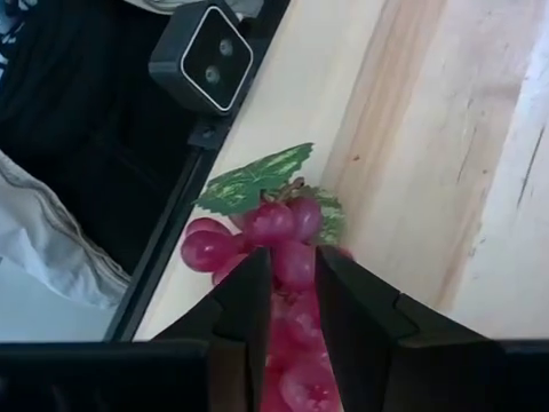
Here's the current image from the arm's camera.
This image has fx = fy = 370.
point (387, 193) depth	17.2 centimetres.
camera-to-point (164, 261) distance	21.3 centimetres.
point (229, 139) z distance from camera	22.4 centimetres.
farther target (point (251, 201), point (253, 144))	Point (253, 144).
